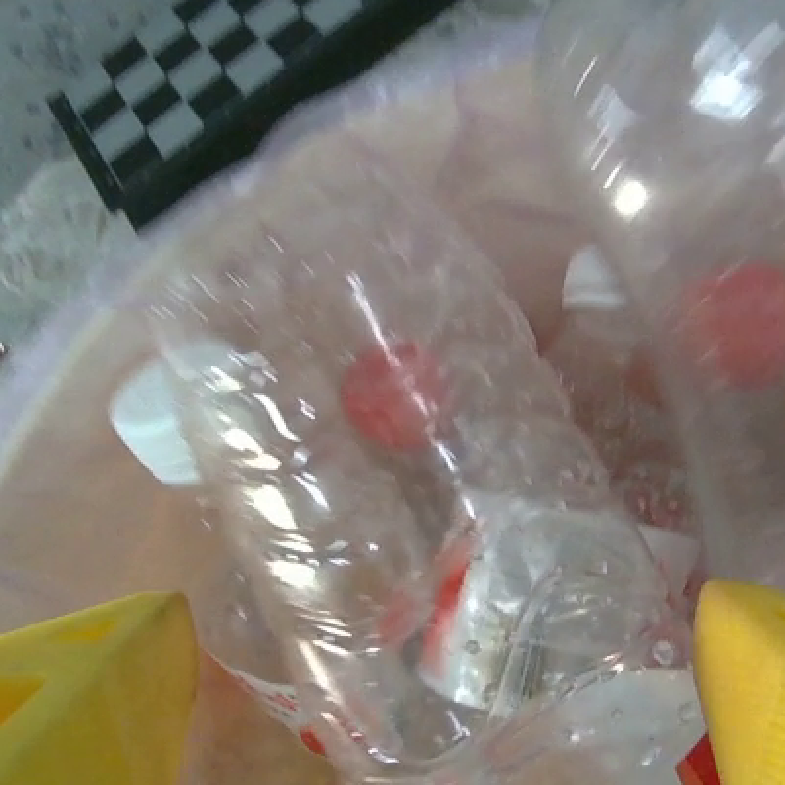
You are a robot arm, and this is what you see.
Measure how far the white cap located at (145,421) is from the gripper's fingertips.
The white cap located at (145,421) lies roughly 104 mm from the fingertips.
